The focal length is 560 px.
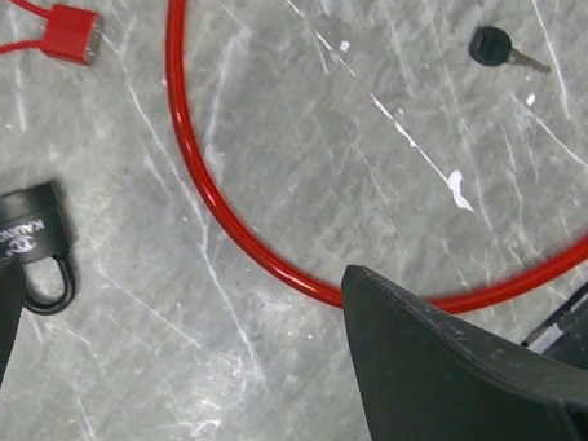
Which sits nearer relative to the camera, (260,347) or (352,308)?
(352,308)

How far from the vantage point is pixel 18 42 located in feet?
1.122

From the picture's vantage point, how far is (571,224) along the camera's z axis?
45.1 cm

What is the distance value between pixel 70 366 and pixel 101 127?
17.2cm

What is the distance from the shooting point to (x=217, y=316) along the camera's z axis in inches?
15.81

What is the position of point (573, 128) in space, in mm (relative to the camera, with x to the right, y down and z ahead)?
(201, -68, 442)

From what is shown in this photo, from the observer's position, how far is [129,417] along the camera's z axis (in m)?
0.396

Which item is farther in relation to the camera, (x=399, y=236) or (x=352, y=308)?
(x=399, y=236)

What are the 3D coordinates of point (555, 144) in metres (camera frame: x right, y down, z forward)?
(0.188, -0.056, 0.441)

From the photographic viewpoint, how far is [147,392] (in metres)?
0.397

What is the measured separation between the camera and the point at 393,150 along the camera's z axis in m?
0.415

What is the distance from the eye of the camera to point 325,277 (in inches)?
16.35

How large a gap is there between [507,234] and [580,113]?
10.3 centimetres

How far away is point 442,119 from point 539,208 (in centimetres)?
10.0

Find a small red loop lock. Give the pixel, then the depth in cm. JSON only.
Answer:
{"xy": [69, 30], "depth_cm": 33.8}

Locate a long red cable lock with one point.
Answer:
(194,164)

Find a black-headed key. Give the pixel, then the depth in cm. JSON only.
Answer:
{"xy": [490, 47], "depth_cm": 41.6}

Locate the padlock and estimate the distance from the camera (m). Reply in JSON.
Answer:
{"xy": [26, 236], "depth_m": 0.341}

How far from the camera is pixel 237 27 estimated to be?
381 mm

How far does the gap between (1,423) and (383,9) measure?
0.402 m

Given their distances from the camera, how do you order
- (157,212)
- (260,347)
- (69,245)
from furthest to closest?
(260,347) > (157,212) > (69,245)
